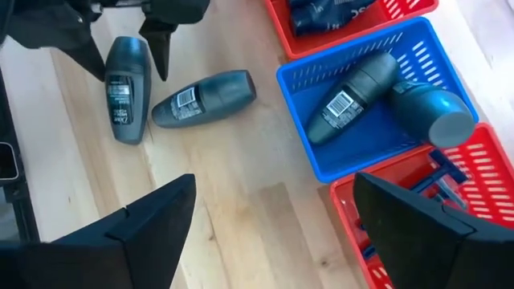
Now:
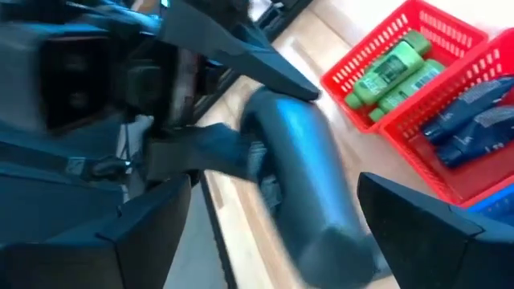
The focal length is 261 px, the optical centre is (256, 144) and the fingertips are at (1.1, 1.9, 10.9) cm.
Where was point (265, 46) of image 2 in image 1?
out of view
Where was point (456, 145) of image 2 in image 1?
[310, 12]
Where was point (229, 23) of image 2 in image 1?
out of view
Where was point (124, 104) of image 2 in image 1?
out of view
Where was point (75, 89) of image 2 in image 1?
out of view
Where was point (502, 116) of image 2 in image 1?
out of view
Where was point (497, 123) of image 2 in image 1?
[344, 3]
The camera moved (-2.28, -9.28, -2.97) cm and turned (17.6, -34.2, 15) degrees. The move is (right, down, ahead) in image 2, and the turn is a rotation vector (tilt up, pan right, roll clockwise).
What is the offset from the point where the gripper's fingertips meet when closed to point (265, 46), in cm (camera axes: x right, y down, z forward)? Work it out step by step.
Match in image 1: out of view, so can't triangulate
Estimated depth ~ 13.0 cm
Right of the camera = (x - centre x) * depth / focal length = (265 - 256) * 13.0 / 261 = 0.4 cm
Down from the camera = (y - centre y) * depth / focal length = (46 - 144) * 13.0 / 261 = -4.9 cm
From the fingertips = (right, down, depth) - fingertips = (0.4, -4.9, 13.0) - (1.1, 1.9, 10.9) = (-0.7, -6.8, 2.1) cm
If I closed now, would that point be between the fingertips? no
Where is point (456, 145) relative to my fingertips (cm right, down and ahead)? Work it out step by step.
Match in image 1: (310, 12)
Lens distortion: small
Corrected for the turn = (310, 12) rotated by (-17.6, 34.2, -15) degrees = (460, 44)
Disparity in y = 44 - 145 = -101 px
Pixels from centre = 44 - 144 = -100 px
Depth = (focal length * move down - pixels from centre * move ahead) / disparity = (261 * (-9.28) - (-100) * (-2.97)) / (-101) = (-2422.08 - 297) / (-101) = -2719.08 / (-101) = 26.9 cm
Right of the camera ~ 20.9 cm
Down from the camera ~ 0.1 cm
From the fingertips = (right, down, depth) - fingertips = (20.9, 0.1, 26.9) - (1.1, 1.9, 10.9) = (19.8, -1.8, 16.0) cm
If I closed now, would that point be between the fingertips? no
